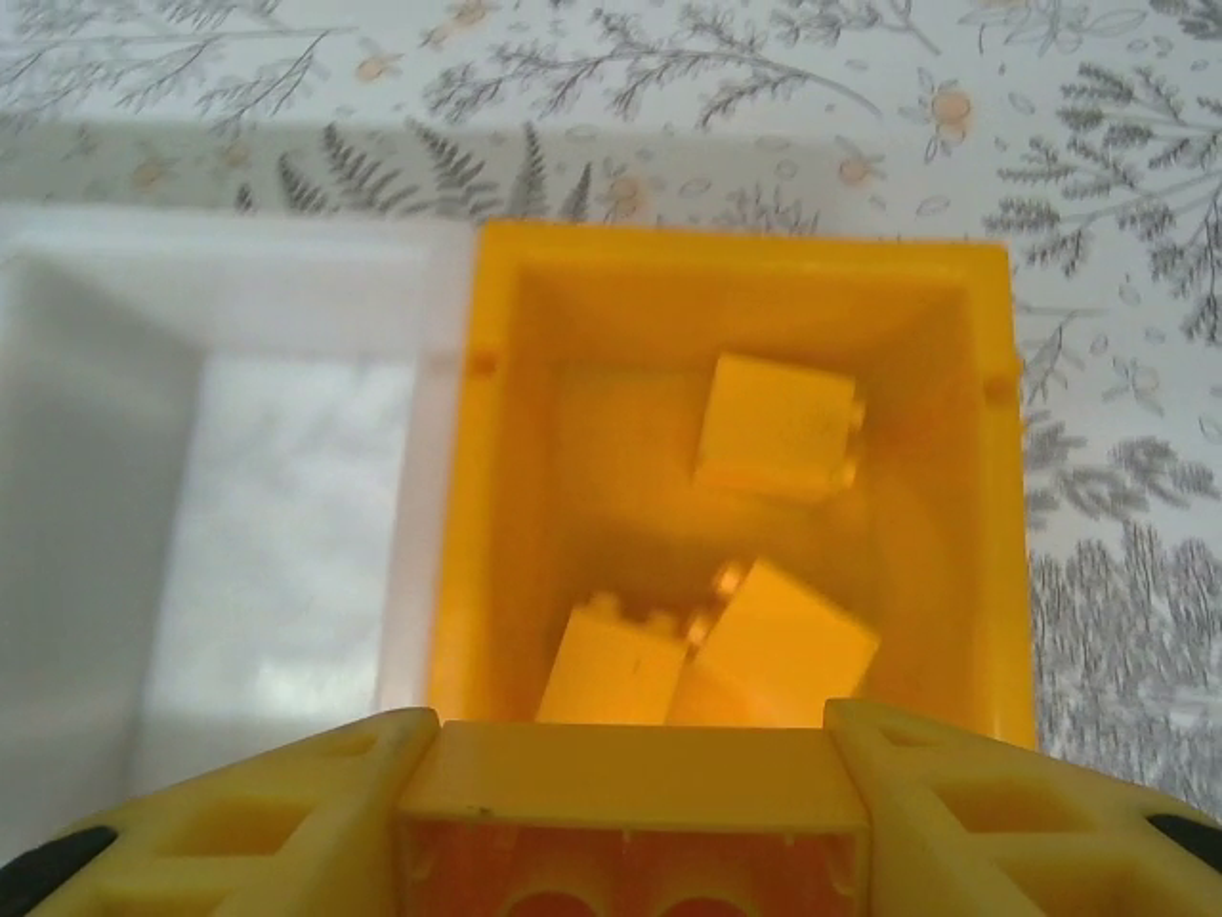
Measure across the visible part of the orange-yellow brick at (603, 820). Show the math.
True span ≈ 4.6 cm
Endpoints: (401, 820), (865, 820)
Apparent span = 865 − 401 = 464 px
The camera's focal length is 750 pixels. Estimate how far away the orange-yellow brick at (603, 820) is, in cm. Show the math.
Distance = focal length × true span / apparent span = 750 × 4.6 / 464 = 7.4 cm
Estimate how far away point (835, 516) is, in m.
0.23
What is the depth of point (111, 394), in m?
0.21
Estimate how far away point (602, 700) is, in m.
0.19
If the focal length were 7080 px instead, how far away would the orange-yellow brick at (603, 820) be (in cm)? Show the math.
Distance = focal length × true span / apparent span = 7080 × 4.6 / 464 = 70.2 cm
